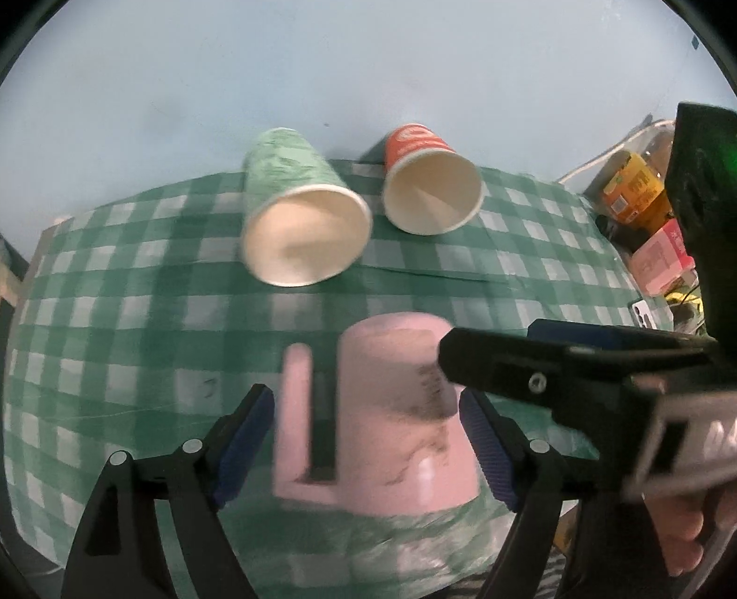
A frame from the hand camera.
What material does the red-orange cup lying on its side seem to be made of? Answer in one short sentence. It seems to be made of paper.
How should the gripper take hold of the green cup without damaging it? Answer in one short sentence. Close gently around its sides, so that its thin wall isn't crushed.
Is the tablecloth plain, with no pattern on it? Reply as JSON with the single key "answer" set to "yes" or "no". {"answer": "no"}
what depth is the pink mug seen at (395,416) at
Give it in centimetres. Roughly 10.9 cm.
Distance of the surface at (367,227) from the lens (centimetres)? Roughly 18.6 cm.
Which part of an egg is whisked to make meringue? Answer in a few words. The egg white
